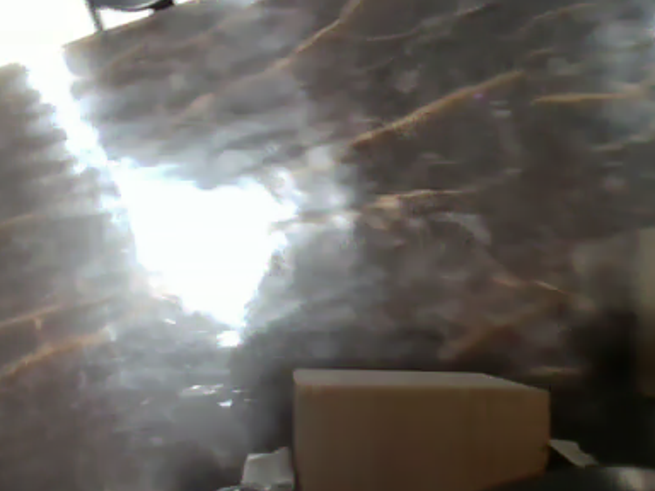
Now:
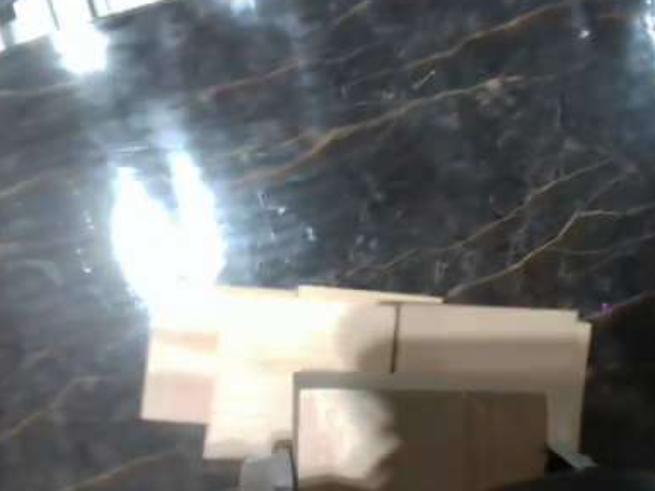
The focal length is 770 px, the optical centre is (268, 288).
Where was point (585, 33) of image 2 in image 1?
out of view
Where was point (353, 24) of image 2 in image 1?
out of view
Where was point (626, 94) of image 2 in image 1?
out of view
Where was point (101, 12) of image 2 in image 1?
out of view
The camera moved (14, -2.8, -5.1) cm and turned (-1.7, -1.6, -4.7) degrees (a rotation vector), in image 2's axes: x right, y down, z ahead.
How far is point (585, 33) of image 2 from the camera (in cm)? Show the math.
In image 1: out of view, so can't triangulate
Depth ≈ 37.8 cm
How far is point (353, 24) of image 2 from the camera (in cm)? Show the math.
In image 1: out of view, so can't triangulate
Depth ≈ 37.9 cm
